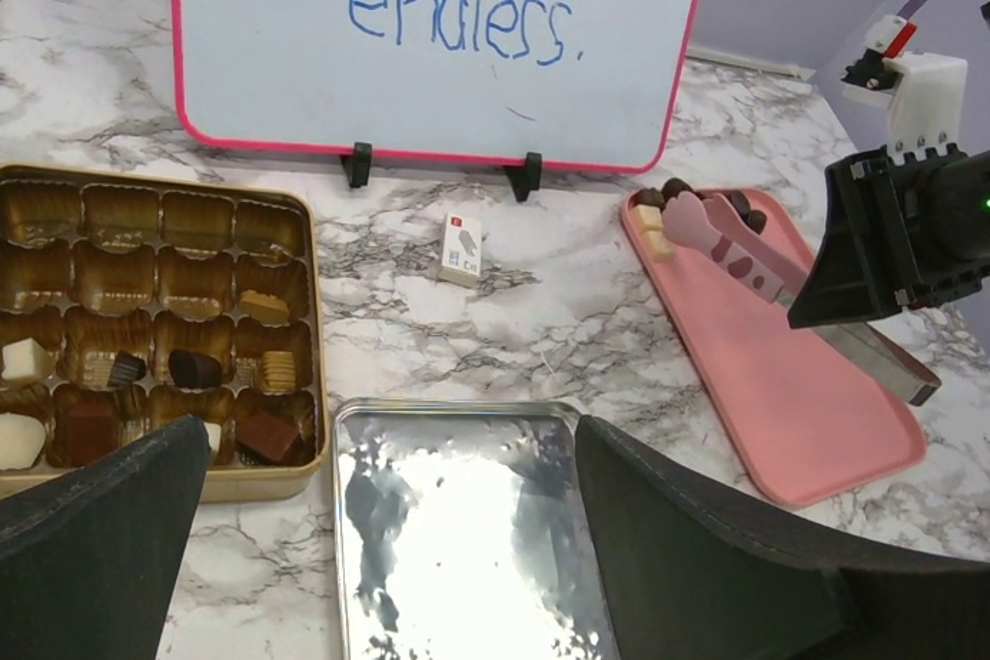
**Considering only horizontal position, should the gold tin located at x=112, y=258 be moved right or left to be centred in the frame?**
right

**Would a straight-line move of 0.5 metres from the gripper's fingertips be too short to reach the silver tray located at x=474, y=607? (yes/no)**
no

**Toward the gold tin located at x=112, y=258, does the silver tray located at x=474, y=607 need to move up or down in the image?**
up

